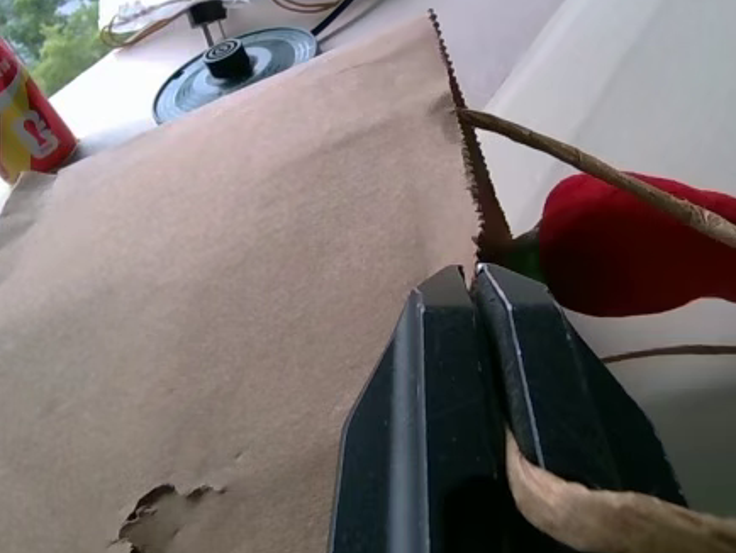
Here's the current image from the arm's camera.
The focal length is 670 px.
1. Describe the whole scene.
A brown paper bag with a jagged edge and a small tear lies across a pale surface, and a dark two-fingered gripper reaches in from the bottom. A red object with a green end sits to the right near some twisted brown cords. Behind the bag are a red and yellow can, a round dark base and some cables, with greenery at the top left.
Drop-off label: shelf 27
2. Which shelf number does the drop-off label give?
The label gives shelf 27.
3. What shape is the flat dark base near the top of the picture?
Round, like a disc.
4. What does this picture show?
A dark gripper is closed at the edge of a brown paper bag lying on a pale surface, with a few other objects around it.
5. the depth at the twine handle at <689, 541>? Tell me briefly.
The twine handle at <689, 541> lies at roughly 59 millimetres from the camera.
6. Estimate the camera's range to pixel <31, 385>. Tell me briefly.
The distance between the lens and pixel <31, 385> is 160 millimetres.
